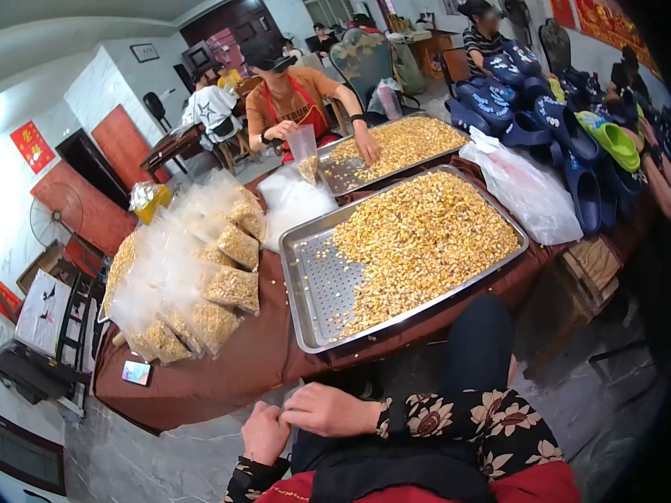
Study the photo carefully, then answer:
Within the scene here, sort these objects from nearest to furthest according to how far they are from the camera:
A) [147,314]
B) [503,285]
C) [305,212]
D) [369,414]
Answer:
[369,414] → [503,285] → [147,314] → [305,212]

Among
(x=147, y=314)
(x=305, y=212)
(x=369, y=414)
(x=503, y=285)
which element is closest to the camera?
(x=369, y=414)

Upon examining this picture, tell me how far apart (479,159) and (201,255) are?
952 mm

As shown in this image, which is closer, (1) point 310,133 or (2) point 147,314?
(2) point 147,314

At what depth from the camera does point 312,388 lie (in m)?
0.35

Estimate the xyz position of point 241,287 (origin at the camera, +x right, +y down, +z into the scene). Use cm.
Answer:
(-24.5, 9.7, 64.6)

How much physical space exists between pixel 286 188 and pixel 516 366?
3.772 ft

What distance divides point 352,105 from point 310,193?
0.42 meters

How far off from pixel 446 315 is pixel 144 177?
18.341 ft

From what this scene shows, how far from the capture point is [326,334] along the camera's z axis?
562 mm

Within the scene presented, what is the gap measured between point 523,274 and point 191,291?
0.86 metres

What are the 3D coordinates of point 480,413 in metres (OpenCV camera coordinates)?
(0.210, 0.224, 0.266)

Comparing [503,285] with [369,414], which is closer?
[369,414]

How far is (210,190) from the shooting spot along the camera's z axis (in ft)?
2.74

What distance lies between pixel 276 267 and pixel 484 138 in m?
0.85

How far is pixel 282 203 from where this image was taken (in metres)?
0.93

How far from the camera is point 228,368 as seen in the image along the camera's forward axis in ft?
1.85

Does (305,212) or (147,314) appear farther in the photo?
(305,212)

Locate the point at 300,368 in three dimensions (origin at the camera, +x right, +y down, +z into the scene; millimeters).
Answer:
(-70, 258, 521)

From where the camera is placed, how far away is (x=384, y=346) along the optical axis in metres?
0.52

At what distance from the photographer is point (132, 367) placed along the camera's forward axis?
614 mm

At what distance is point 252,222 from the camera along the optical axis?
2.605ft

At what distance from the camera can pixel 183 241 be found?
73.4cm
